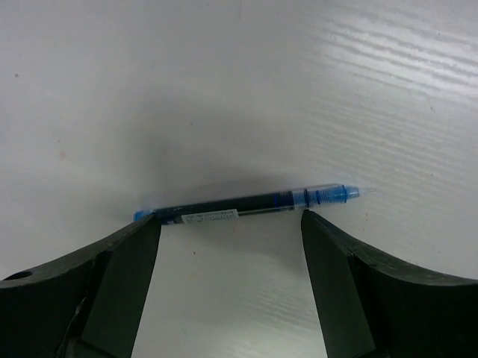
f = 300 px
the pen at x=319, y=195 depth along approach from the gripper tips (cm)	0.7
the pen at x=319, y=195 sideways correction (cm; use signs: + is right)	4.4
